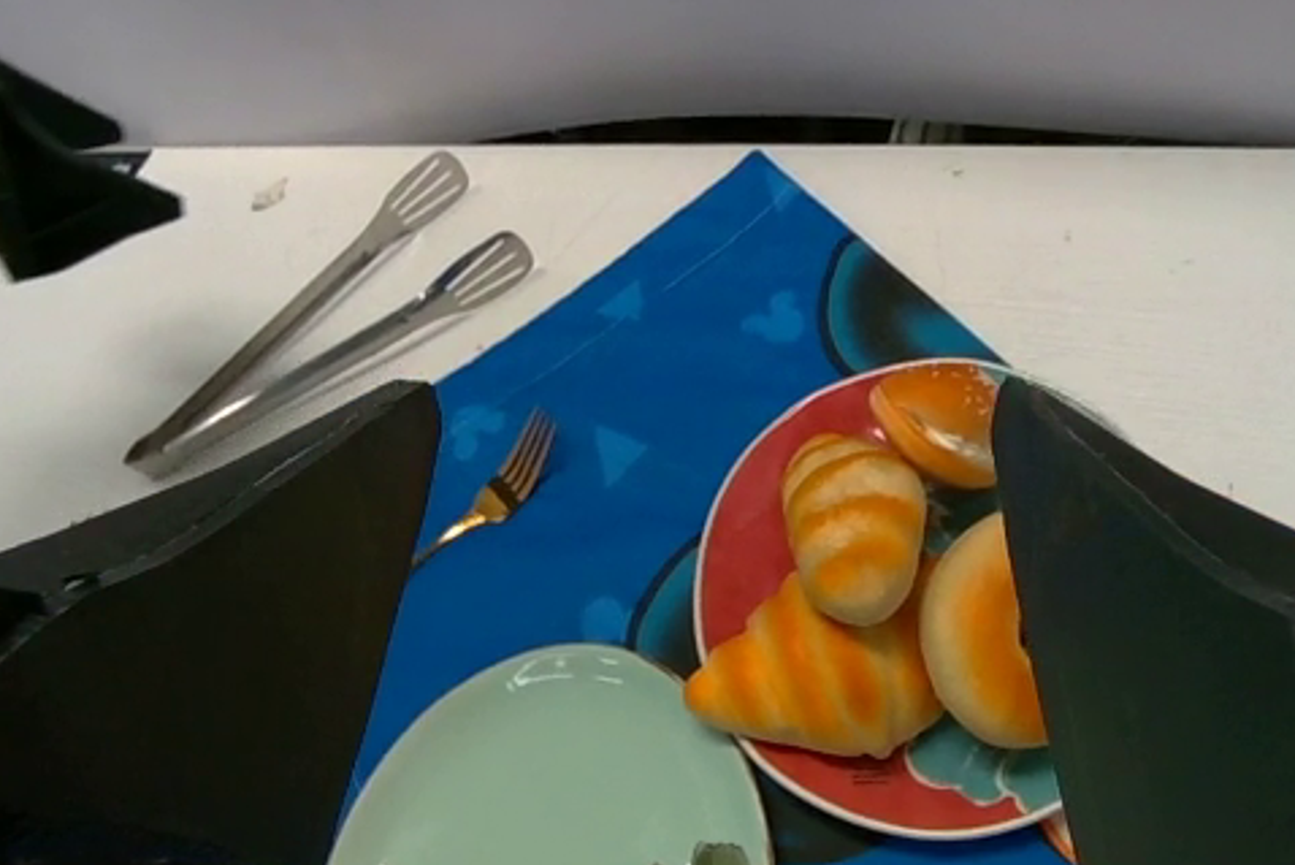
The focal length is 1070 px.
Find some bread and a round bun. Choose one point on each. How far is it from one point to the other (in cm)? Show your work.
Bread: pixel (805, 681), depth ≈ 41.1 cm
Round bun: pixel (968, 622), depth ≈ 39.1 cm
Offset across the image ≈ 6.6 cm
Depth offset = 41.1 - 39.1 = 2.0 cm
Total distance = √(offset across the image² + depth offset²) = √(6.6² + 2.0²) = 6.9 cm
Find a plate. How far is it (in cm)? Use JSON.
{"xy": [559, 793], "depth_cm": 46.3}
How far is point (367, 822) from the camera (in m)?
0.468
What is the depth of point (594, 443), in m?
0.575
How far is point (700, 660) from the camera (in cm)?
48.1
